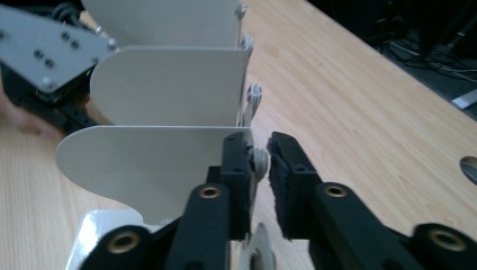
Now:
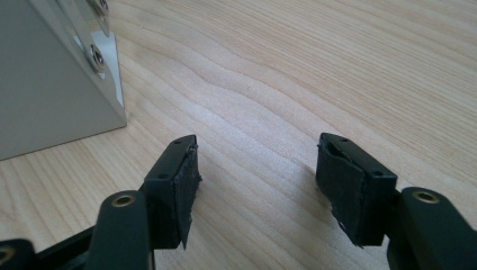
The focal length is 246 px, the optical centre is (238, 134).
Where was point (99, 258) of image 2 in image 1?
on the gripper
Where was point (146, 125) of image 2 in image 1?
out of view
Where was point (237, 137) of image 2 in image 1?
out of view
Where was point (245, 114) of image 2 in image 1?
out of view
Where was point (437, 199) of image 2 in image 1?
on the gripper
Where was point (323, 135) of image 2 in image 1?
on the gripper
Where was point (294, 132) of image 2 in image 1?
out of view
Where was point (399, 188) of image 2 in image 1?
on the gripper
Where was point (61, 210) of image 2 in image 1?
out of view
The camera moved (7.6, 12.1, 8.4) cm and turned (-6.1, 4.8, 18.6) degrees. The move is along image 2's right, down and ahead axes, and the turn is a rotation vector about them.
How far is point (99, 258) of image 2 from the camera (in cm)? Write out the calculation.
Same point in image 1: it moves with the camera, so can't triangulate
Estimated depth ~ 4.6 cm
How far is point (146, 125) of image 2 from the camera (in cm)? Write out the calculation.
Same point in image 1: out of view, so can't triangulate
Estimated depth ~ 12.6 cm
